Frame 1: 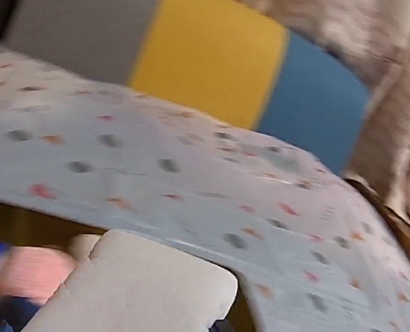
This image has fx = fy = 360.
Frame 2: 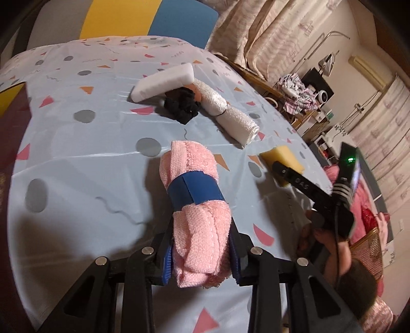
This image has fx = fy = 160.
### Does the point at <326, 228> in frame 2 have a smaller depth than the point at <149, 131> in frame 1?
Yep.

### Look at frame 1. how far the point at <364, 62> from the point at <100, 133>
103.5 cm.

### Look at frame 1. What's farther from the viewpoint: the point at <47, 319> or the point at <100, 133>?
The point at <100, 133>.

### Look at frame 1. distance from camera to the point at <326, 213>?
71.8 cm.

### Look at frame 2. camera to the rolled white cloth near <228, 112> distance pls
26.1 cm.

